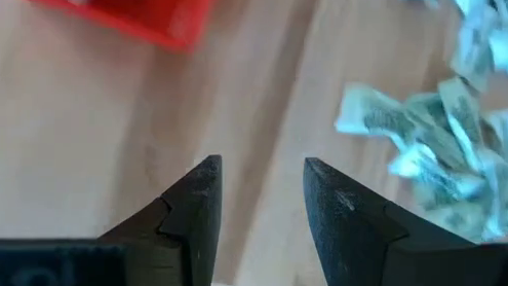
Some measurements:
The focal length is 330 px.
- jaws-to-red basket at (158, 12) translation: 56 mm to the left; 47 mm up; 104 mm forward.
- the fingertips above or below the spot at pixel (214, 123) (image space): Below.
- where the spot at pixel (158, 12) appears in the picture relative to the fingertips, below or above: Above.
